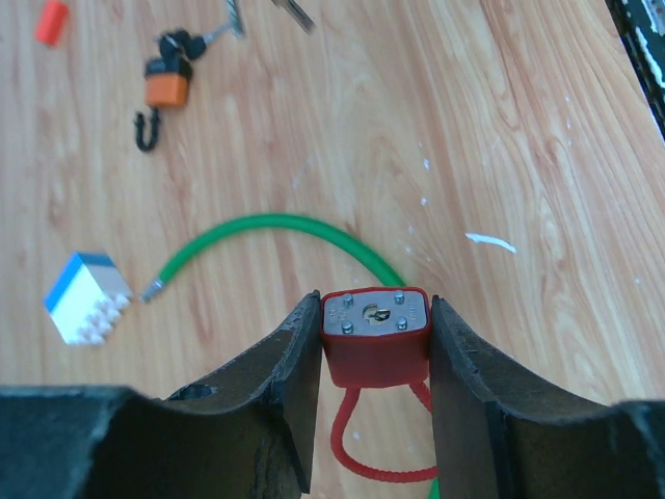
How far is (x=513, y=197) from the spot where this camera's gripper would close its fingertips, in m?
0.17

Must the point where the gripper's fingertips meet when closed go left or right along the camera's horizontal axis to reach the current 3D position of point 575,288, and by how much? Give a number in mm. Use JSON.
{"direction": "right", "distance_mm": 127}

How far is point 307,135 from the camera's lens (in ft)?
1.20

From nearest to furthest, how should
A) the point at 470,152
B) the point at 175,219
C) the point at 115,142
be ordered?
the point at 470,152
the point at 175,219
the point at 115,142

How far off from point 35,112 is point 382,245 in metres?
0.49

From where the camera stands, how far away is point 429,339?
13.1 centimetres

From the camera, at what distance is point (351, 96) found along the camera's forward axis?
1.143ft

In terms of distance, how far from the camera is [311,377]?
10.9 centimetres

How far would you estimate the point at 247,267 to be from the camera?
378 millimetres

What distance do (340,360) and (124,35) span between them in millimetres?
508

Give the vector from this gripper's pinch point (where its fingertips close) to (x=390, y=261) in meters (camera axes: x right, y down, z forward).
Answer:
(0.025, -0.010, 0.165)

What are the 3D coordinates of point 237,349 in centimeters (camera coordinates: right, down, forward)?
(-7.6, 8.1, 37.3)

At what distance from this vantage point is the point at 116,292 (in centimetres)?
43.2

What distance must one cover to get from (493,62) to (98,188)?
40.9cm

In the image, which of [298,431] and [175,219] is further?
[175,219]

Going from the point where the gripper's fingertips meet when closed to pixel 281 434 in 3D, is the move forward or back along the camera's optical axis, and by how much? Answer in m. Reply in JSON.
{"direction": "back", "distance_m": 0.073}

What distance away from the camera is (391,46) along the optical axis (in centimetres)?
33.6

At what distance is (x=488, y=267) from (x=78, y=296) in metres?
0.37

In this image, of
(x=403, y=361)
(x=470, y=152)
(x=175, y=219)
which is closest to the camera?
(x=403, y=361)

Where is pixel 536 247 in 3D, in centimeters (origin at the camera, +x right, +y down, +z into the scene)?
(12.6, -0.1, 26.4)

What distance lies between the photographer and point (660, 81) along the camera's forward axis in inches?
9.44

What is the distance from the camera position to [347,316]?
0.14 m

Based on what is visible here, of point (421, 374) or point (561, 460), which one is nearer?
point (561, 460)

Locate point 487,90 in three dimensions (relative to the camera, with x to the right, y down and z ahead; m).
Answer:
(0.105, -0.107, 0.293)

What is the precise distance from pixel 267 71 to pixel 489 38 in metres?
0.19

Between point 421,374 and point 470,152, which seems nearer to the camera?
point 421,374
